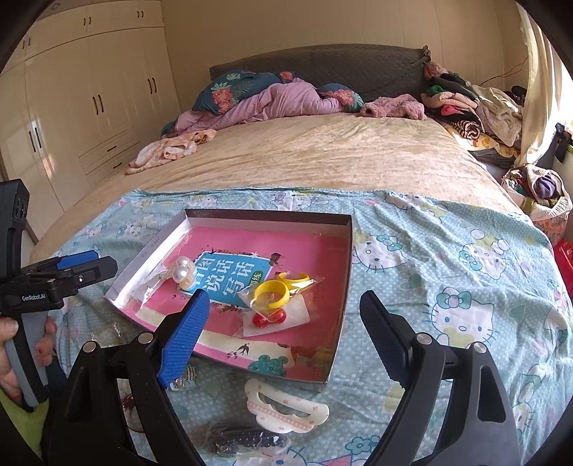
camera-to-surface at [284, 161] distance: 61 cm
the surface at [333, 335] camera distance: 20 cm
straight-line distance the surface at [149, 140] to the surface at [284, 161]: 237 cm
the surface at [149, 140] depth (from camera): 209 cm
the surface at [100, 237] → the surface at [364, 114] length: 138 cm
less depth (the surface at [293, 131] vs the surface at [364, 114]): the surface at [293, 131]
